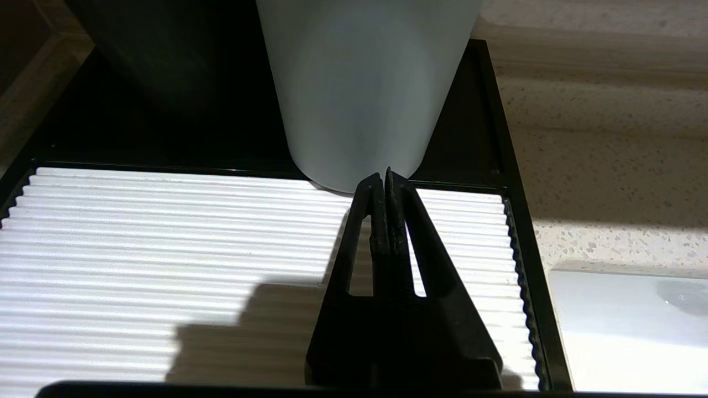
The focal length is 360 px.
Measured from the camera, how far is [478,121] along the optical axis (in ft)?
0.585

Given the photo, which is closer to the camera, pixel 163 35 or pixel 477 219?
pixel 163 35

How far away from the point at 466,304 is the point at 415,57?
67 millimetres

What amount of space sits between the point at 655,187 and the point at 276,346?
0.263 meters

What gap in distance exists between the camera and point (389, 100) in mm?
111

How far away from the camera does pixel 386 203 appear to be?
0.384 ft

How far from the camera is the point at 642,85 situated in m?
0.239

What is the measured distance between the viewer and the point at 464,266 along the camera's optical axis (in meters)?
0.133

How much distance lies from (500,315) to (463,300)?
52mm

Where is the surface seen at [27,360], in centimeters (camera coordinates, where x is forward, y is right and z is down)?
(10.8, -9.8, 4.7)

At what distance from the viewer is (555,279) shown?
0.218 meters

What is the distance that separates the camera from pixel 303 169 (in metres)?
0.148

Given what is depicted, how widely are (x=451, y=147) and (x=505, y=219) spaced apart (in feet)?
0.138

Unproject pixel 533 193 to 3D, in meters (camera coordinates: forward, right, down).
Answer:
(0.231, 0.116, -0.007)

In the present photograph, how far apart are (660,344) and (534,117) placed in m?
0.160

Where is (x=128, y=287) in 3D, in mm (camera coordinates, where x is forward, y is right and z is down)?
(121, -76, 28)

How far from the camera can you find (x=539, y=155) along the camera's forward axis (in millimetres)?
246

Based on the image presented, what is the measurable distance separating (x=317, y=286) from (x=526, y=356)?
0.073 meters

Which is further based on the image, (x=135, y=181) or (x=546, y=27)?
(x=546, y=27)

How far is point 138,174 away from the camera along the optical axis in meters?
0.146

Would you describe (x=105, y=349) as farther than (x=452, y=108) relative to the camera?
No

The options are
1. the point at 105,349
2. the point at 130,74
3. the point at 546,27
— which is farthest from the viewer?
the point at 546,27

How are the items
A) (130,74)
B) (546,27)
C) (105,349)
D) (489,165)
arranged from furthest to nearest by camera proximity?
(546,27) > (489,165) > (130,74) > (105,349)
